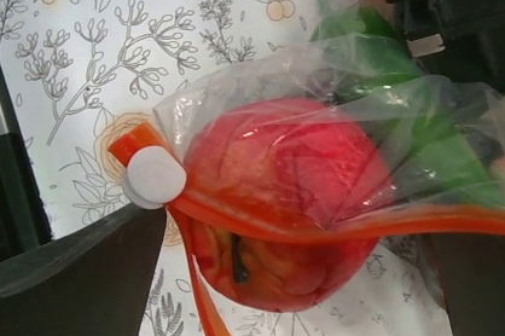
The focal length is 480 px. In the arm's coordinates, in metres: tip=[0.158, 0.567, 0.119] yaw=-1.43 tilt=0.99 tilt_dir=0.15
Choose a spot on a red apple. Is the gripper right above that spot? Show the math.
Red apple: at (275, 199)
Going straight down, the gripper lands at: (295, 205)
Gap right in the picture ≈ -0.006 m
Gap up in the picture ≈ 0.002 m
Picture right, in the arm's axes = (cos(yaw), sin(yaw)) = (cos(-1.43), sin(-1.43)) = (0.140, -0.990)
Picture up, in the arm's axes = (-sin(yaw), cos(yaw)) = (0.990, 0.140)
Move = gap right × picture right + gap up × picture up = -0.006 × (0.140, -0.990) + 0.002 × (0.990, 0.140) = (0.001, 0.006) m
New position = tip + move = (0.158, 0.567) + (0.001, 0.006) = (0.159, 0.573) m
Distance to move = √(0.001² + 0.006²) = 0.006 m
Lined up (within 0.02 m)? 0.006 < 0.02, so yes
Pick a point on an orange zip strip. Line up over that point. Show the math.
Orange zip strip: at (397, 227)
Going straight down, the gripper lands at: (295, 205)
Gap right in the picture ≈ 0.027 m
Gap up in the picture ≈ -0.006 m
Picture right, in the arm's axes = (cos(yaw), sin(yaw)) = (cos(-1.43), sin(-1.43)) = (0.140, -0.990)
Picture up, in the arm's axes = (-sin(yaw), cos(yaw)) = (0.990, 0.140)
Move = gap right × picture right + gap up × picture up = 0.027 × (0.140, -0.990) + (-0.006) × (0.990, 0.140) = (-0.002, -0.028) m
New position = tip + move = (0.158, 0.567) + (-0.002, -0.028) = (0.156, 0.539) m
Distance to move = √((-0.002)² + (-0.028)²) = 0.028 m
Lined up before moving (within 0.02 m)? 0.028 ≥ 0.02, so no
